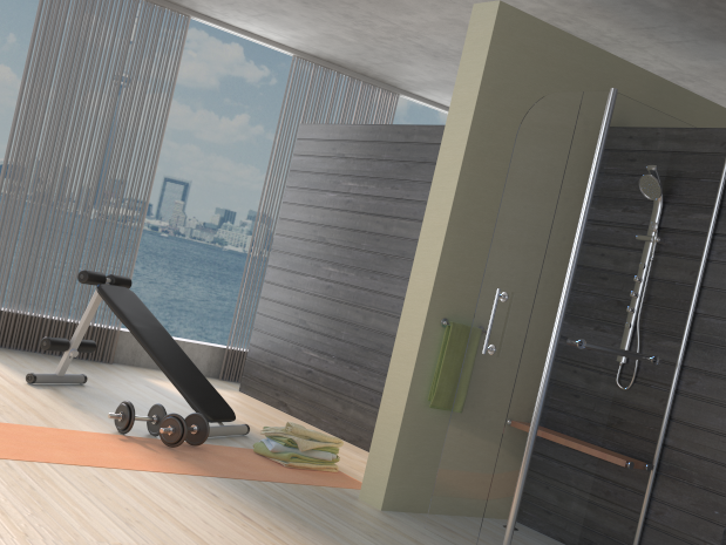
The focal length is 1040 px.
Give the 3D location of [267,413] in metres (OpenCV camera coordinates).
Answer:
(-0.67, 0.99, 7.33)

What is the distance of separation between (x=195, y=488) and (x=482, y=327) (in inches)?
57.8

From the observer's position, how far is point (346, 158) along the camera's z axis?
24.7ft

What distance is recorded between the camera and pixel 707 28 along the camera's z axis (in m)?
5.48

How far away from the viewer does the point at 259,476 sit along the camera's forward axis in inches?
202

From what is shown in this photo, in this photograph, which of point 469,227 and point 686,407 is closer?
point 686,407

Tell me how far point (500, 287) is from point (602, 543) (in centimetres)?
125

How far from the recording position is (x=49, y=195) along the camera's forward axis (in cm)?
763

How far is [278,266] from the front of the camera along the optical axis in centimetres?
800

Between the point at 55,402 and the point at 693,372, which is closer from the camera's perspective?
the point at 693,372

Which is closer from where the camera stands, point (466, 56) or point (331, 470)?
point (466, 56)

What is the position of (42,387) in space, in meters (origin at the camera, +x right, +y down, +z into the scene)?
(-1.93, 0.69, 6.30)

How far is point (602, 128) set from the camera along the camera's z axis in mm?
4320

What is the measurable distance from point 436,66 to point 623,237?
12.3 ft

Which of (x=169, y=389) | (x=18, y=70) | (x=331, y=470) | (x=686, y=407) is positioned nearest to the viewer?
(x=686, y=407)

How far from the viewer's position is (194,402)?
19.4 feet

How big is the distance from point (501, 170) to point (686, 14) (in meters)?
1.29

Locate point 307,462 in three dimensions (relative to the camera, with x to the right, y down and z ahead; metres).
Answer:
(-0.30, 1.02, 5.55)

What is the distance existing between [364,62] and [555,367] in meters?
4.65

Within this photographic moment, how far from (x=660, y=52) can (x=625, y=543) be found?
2.95 metres

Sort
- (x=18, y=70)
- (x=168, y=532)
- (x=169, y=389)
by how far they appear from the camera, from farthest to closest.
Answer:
1. (x=18, y=70)
2. (x=169, y=389)
3. (x=168, y=532)

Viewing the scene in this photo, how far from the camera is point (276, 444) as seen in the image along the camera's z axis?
18.2 ft

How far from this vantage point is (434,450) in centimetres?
512
